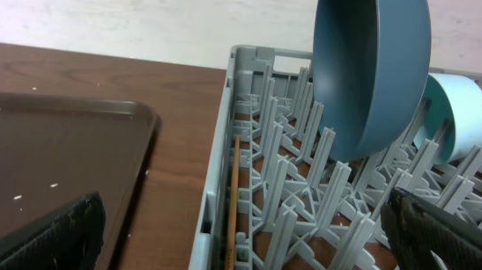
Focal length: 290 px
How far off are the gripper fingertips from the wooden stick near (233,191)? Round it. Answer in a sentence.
I estimate 21 centimeters.
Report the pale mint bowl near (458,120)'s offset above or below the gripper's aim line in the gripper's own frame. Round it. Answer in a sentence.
For the arm to point straight at the pale mint bowl near (458,120), its up/down shift in the end effector's frame is 7 centimeters down.
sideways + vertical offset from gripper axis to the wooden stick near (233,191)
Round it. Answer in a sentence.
To center the wooden stick near (233,191) on the tool axis, the gripper moves 1 centimeter to the left and 13 centimeters down.
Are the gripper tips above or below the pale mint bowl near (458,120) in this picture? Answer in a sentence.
In the picture, the gripper tips are below the pale mint bowl near (458,120).
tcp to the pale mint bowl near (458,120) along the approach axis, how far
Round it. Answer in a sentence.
I'd say 21 centimeters.
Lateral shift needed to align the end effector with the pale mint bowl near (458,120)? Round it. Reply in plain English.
24 centimeters to the right to line up with the pale mint bowl near (458,120).
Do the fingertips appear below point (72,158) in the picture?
Yes.
